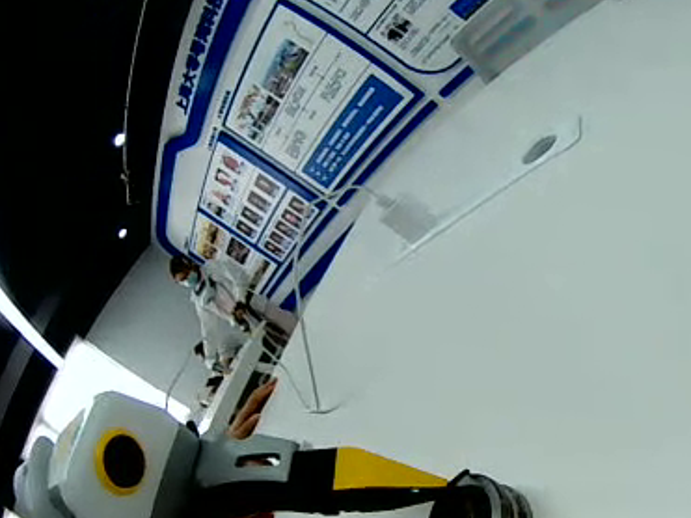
From the viewpoint of this photo, pixel (170, 312) is 14 feet away.
Measured point to point, pixel (470, 410) and pixel (220, 172) are 11 feet apart.
The estimated depth of pixel (220, 172) from the camera is 10 feet.
